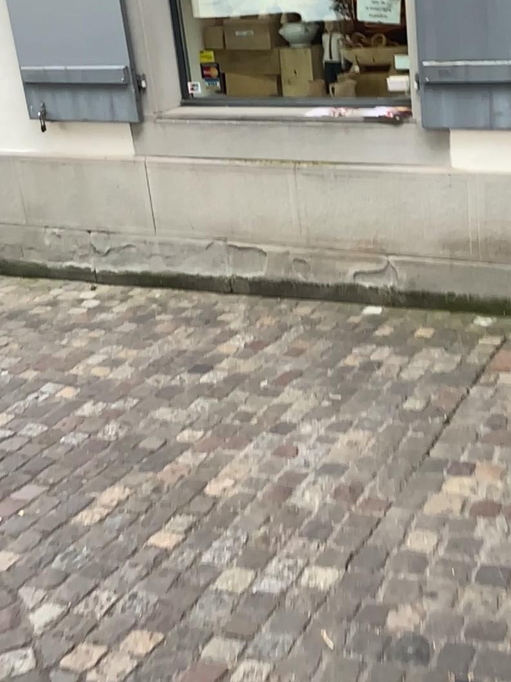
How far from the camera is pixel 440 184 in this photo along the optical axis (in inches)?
164

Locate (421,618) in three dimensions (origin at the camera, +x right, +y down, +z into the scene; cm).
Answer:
(39, 64, 243)

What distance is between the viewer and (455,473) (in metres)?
3.03

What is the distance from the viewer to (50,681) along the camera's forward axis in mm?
2442

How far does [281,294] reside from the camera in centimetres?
469

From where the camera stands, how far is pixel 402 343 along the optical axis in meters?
4.04

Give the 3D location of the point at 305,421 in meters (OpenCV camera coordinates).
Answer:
(0.17, 0.27, 3.51)

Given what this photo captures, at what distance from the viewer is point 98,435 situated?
3624 mm

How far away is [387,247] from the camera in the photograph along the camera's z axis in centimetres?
440

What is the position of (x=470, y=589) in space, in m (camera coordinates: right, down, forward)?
(0.52, 0.60, 2.50)

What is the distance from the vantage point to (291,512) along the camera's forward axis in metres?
2.96

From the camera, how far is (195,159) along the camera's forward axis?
478 cm
